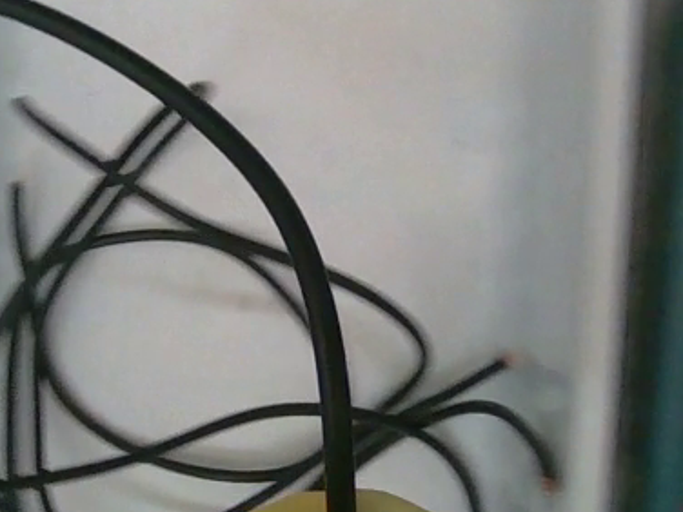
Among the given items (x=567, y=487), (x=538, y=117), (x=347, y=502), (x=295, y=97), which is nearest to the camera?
(x=347, y=502)

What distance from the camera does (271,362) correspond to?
18.9 centimetres

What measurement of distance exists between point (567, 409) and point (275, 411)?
8.7 cm

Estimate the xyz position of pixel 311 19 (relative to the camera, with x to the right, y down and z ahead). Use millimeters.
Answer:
(-8, -61, 187)

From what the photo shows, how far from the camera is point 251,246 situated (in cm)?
18.8

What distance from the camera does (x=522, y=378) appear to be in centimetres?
16.6

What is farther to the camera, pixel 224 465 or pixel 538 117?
pixel 224 465

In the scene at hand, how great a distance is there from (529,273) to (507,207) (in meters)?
0.018

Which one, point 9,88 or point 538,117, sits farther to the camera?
point 9,88

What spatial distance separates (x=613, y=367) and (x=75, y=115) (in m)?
0.152

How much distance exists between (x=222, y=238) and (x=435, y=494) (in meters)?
0.087

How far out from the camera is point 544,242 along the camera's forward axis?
6.13 inches

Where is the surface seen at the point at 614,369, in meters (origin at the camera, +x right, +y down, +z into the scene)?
(0.045, 0.019, 0.118)

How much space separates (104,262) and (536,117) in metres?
0.119

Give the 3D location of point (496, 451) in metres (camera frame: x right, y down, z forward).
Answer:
(0.039, 0.049, 0.176)

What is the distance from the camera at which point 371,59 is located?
185mm

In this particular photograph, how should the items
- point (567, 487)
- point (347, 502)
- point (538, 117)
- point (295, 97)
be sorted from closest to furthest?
point (347, 502) < point (567, 487) < point (538, 117) < point (295, 97)

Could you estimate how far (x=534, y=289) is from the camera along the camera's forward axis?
0.536 ft

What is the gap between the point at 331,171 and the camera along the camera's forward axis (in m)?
0.186

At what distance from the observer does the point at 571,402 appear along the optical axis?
0.122 meters

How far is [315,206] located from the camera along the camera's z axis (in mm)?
187

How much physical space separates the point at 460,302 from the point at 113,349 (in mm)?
95
